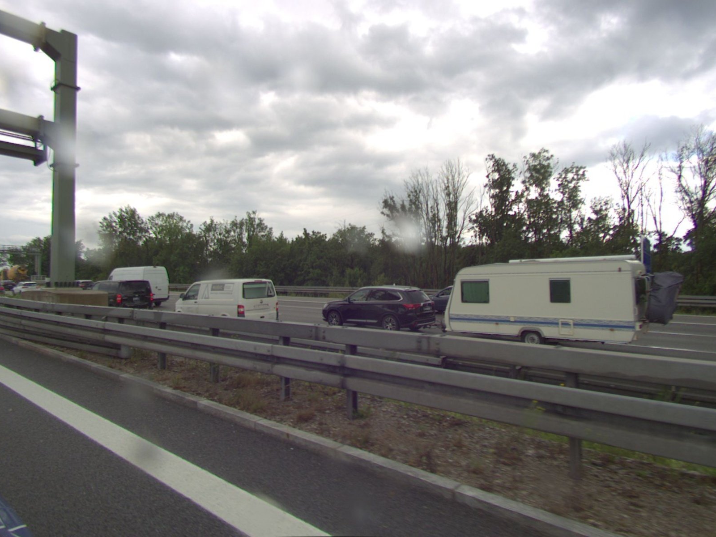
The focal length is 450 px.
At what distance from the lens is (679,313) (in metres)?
11.1

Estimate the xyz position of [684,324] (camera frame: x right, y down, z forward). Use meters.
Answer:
(7.56, 1.25, 10.78)

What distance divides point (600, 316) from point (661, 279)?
1.54m

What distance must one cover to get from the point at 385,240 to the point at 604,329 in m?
63.9

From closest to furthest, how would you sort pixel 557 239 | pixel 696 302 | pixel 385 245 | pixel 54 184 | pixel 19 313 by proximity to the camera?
pixel 19 313 < pixel 696 302 < pixel 54 184 < pixel 557 239 < pixel 385 245

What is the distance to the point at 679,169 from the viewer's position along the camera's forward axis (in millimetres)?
48476

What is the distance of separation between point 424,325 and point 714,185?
45166 mm

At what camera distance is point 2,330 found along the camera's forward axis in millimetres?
10195

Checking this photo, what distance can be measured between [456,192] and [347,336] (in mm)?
53113

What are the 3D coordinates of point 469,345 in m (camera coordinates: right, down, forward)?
(3.42, 2.30, 13.96)

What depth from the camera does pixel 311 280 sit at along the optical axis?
79507mm

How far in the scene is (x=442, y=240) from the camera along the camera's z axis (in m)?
68.8

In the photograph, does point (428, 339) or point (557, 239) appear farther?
point (557, 239)

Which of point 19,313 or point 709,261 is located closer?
point 19,313

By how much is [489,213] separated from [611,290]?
55.9 meters

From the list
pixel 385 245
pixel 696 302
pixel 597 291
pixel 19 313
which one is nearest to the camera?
pixel 19 313

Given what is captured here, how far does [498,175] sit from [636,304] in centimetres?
5635

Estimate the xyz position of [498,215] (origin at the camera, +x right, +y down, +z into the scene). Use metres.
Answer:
(20.19, -7.50, 65.39)

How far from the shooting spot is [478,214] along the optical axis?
69.0 metres

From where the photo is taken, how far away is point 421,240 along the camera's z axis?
241ft

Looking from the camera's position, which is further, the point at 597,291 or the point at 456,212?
the point at 456,212

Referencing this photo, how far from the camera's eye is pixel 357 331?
17.3 m

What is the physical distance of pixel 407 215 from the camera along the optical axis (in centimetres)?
7548
